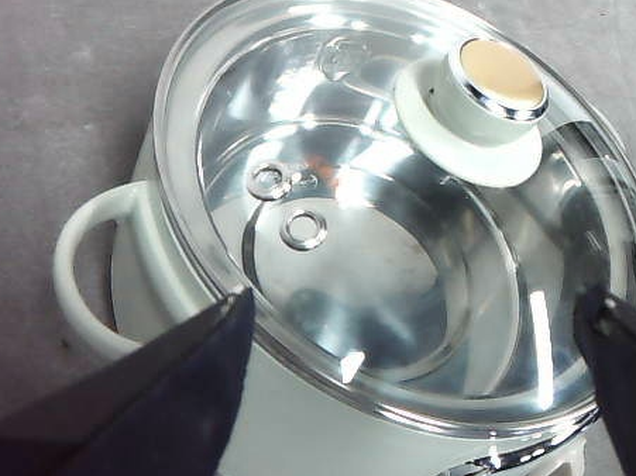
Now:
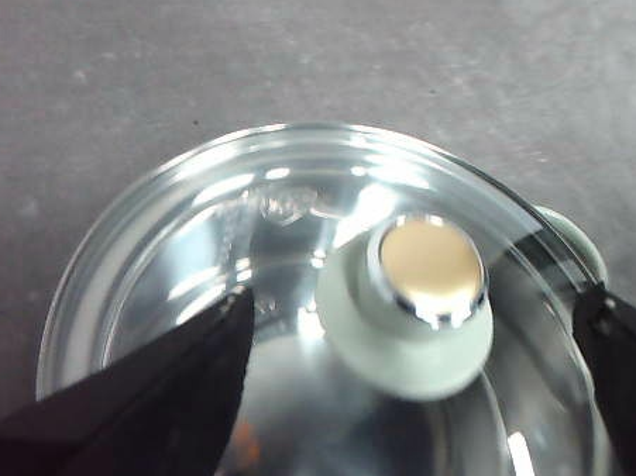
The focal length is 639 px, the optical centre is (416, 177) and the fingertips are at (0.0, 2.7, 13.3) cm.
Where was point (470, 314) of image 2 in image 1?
[531, 118]
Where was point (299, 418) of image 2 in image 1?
[342, 259]
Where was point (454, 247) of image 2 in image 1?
[522, 67]
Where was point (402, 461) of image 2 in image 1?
[421, 317]
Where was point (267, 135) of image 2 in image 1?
out of view
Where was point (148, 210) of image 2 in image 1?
[237, 24]
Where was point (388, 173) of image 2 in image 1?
[443, 45]
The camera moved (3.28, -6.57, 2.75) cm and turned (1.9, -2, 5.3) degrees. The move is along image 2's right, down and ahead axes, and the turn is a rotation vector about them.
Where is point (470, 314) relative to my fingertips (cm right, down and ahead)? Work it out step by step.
In image 1: (531, 118)
Lens distortion: small
Corrected for the turn = (531, 118) rotated by (-1.9, 2, -5.3) degrees = (549, 128)
Disparity in y = 128 − 314 = -186 px
Pixels from centre = 128 − 177 = -49 px
Depth = (focal length × move down − pixels from centre × move ahead) / disparity = (639 × (-6.57) − (-49) × 2.75) / (-186) = (-4198.23 − (-134.75)) / (-186) = -4063.48 / (-186) = 21.8 cm
Right of the camera = (x − centre x) × depth / focal length = (470 − 416) × 21.8 / 639 = 1.8 cm
Down from the camera = (y − centre y) × depth / focal length = (314 − 177) × 21.8 / 639 = 4.7 cm
From the fingertips = (right, down, depth) − fingertips = (1.8, 4.7, 21.8) − (0.0, 2.7, 13.3) = (1.8, 2.0, 8.5) cm
Is that point where the fingertips would close? no
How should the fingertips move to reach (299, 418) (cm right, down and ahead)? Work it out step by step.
In image 1: (342, 259)
Lens distortion: small
Corrected for the turn = (342, 259) rotated by (-1.9, 2, -5.3) degrees = (373, 286)
Disparity in y = 286 − 418 = -132 px
Pixels from centre = 286 − 177 = 109 px
Depth = (focal length × move down − pixels from centre × move ahead) / disparity = (639 × (-6.57) − 109 × 2.75) / (-132) = (-4198.23 − 299.75) / (-132) = -4497.98 / (-132) = 34.1 cm
Right of the camera = (x − centre x) × depth / focal length = (299 − 416) × 34.1 / 639 = -6.2 cm
Down from the camera = (y − centre y) × depth / focal length = (418 − 177) × 34.1 / 639 = 12.9 cm
From the fingertips = (right, down, depth) − fingertips = (-6.2, 12.9, 34.1) − (0.0, 2.7, 13.3) = (-6.2, 10.2, 20.8) cm
Is that point where the fingertips would close? no
